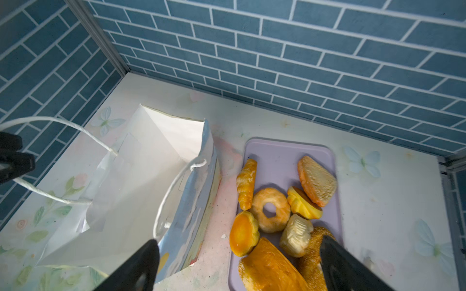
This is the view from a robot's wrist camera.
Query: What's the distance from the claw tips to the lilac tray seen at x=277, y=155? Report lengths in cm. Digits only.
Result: 43.0
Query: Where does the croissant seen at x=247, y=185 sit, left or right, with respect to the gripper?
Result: right
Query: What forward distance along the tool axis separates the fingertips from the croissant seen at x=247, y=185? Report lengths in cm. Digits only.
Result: 25.7
